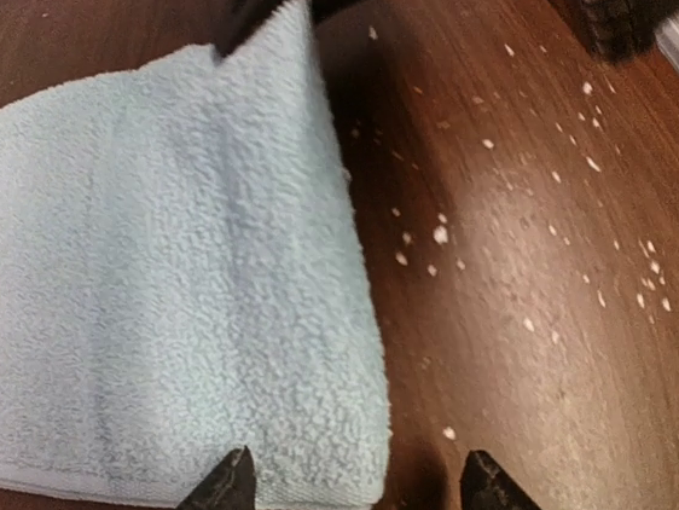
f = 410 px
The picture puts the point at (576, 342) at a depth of 11.3 cm.
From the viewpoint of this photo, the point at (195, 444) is 9.6 cm away.
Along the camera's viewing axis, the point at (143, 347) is 10.7 cm out.
